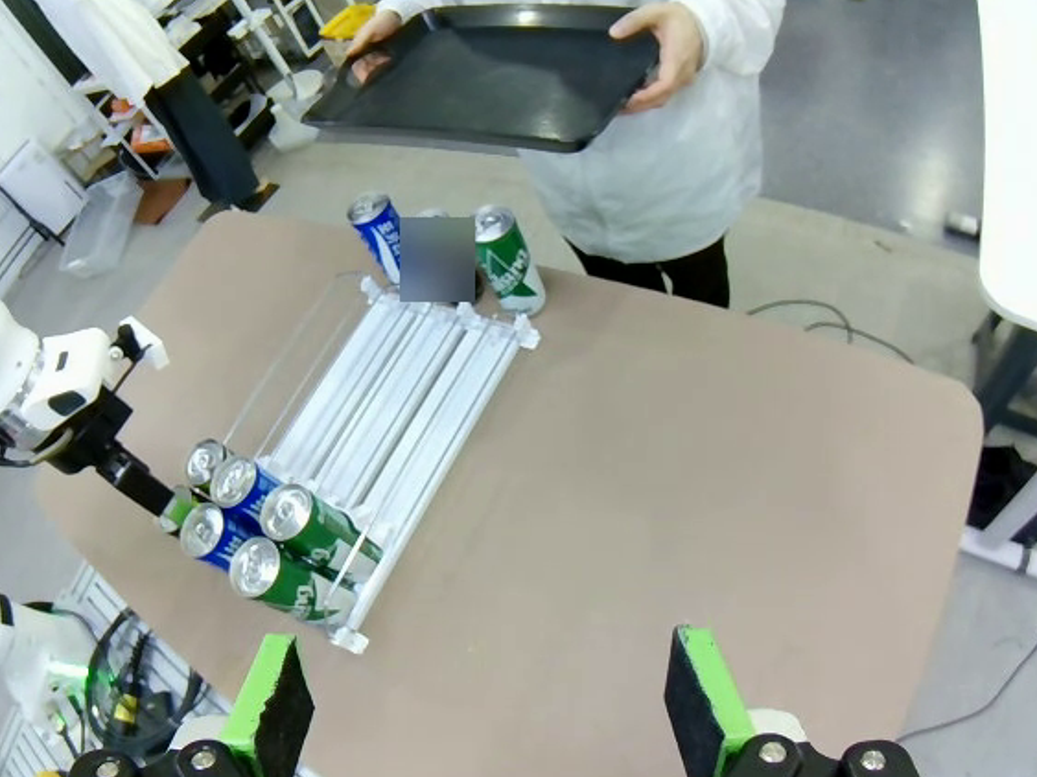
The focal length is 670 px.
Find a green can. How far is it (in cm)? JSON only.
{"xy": [503, 253], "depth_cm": 64.6}
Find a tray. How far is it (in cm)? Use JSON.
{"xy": [514, 76], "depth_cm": 62.5}
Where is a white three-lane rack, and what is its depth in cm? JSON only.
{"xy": [363, 413], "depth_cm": 73.7}
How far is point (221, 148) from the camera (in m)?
2.329
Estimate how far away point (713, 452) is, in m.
0.596
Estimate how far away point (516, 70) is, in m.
0.630
